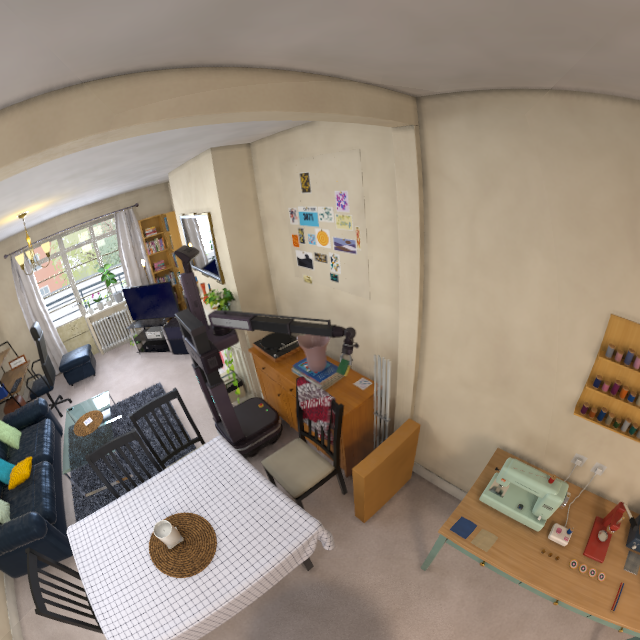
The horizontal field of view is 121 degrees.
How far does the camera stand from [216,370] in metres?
2.071

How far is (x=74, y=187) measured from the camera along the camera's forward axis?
1.733 m

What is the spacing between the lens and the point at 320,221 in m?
2.004

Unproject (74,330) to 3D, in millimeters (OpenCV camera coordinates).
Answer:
(-4407, 189, 4209)

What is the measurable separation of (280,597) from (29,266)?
549.1 cm

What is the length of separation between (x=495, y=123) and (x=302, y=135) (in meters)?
1.283

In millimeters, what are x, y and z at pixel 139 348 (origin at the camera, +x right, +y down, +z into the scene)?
(-3114, 492, 4592)

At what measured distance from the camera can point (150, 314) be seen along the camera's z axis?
419.3cm

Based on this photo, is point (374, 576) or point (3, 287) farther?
point (3, 287)

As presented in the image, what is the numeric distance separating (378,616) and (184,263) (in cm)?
277.7

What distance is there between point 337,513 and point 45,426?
3.269 m

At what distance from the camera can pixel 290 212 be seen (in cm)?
221.7

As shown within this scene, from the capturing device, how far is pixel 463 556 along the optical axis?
4.876 feet

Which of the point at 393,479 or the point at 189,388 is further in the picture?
the point at 189,388

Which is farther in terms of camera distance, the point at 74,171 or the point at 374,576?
the point at 374,576

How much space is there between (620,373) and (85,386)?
228.87 inches

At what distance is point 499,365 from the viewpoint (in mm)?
1362

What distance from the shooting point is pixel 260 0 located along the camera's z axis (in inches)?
12.48

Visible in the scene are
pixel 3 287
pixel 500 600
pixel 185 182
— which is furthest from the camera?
pixel 3 287

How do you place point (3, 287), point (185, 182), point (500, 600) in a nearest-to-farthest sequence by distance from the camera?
1. point (500, 600)
2. point (185, 182)
3. point (3, 287)

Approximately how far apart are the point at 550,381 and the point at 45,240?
6.321 metres

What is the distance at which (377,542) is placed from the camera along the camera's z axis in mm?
1730

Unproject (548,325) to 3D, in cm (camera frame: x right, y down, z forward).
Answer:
(101.6, 2.4, 108.6)
